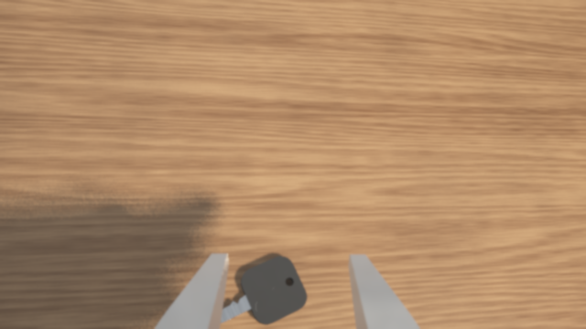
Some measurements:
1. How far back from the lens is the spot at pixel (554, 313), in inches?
Around 8.8in.
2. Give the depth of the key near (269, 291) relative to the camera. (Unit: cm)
Around 19.7cm.
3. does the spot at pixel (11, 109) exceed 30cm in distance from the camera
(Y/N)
N.
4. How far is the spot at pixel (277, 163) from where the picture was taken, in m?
Around 0.229m.
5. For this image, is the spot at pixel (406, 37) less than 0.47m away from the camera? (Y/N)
Y.
